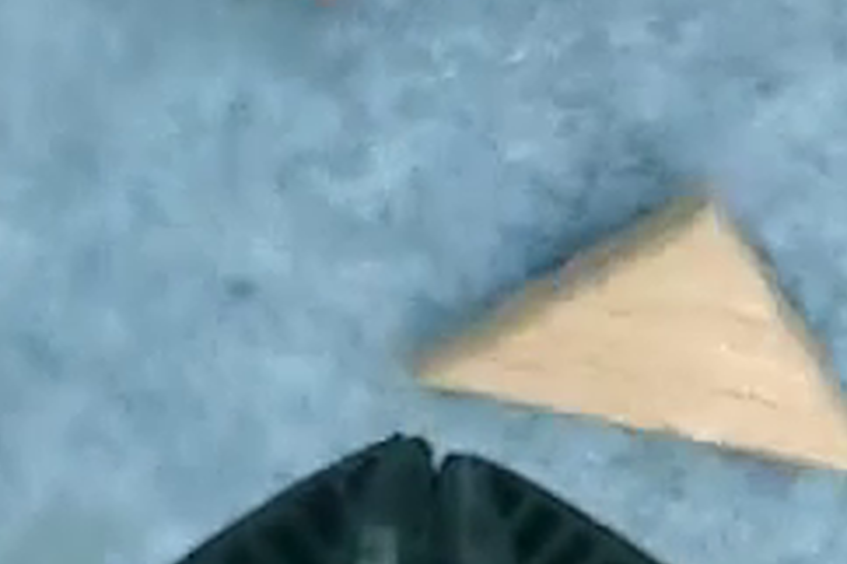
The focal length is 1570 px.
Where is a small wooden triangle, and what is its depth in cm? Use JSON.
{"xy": [663, 331], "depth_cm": 15.6}
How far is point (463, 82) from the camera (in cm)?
15.4
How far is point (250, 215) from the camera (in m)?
0.157
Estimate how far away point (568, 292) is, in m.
0.155
